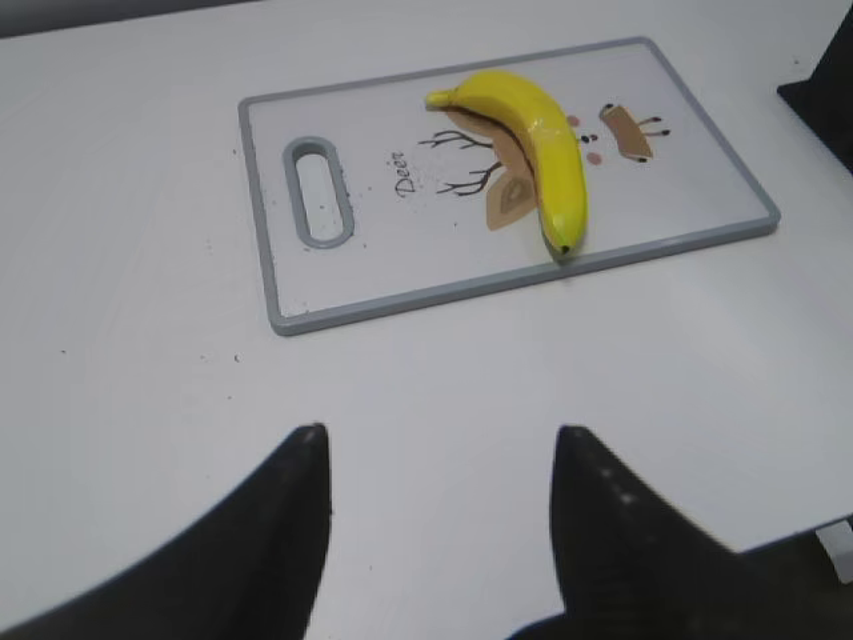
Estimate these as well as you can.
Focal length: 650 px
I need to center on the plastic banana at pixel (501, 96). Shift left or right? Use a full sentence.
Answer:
In this image, the plastic banana sits on the gripper's right.
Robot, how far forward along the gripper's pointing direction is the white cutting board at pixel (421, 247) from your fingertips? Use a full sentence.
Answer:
Moving straight along its axis, the tool tip reaches the level of the white cutting board after 32.2 centimetres.
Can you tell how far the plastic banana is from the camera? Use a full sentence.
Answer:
In camera coordinates, the plastic banana has a depth of 48.1 centimetres.
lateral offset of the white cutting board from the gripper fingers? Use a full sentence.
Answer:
The left-right offset of the white cutting board with respect to the end effector is 1.0 centimetres left.
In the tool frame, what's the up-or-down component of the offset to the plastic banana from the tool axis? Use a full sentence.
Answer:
In the wrist view, the vertical jog that puts the tool tip in line with the plastic banana is 4.4 centimetres up.
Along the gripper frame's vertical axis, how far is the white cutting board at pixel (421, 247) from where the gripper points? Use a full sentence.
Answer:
In the gripper frame, the vertical correction needed to align with the white cutting board at pixel (421, 247) is 4.7 centimetres down.
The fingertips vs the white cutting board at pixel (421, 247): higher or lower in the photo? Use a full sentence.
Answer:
In the photo, the fingertips appear lower than the white cutting board at pixel (421, 247).
